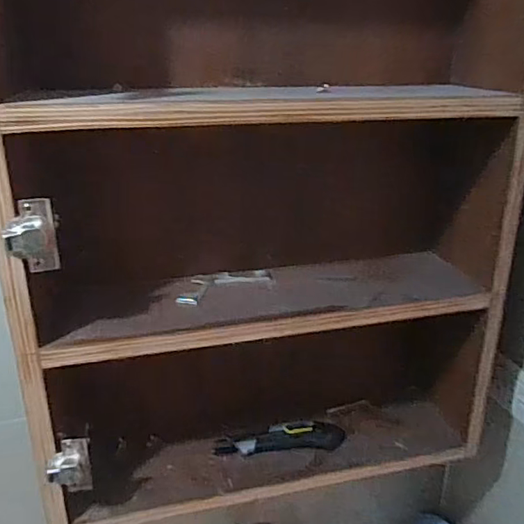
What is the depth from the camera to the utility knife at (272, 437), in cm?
63.7
